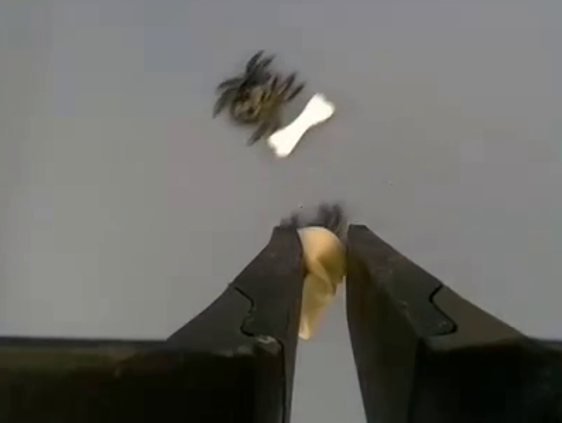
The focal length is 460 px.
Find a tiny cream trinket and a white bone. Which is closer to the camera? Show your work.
Tiny cream trinket: at (319, 266), depth ≈ 10.1 cm
White bone: at (301, 126), depth ≈ 16.6 cm
Compare the depths: 10.1 < 16.6
Closer to the camera: tiny cream trinket
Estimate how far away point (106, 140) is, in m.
0.179
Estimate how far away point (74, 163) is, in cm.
17.9
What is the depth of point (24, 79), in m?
0.185
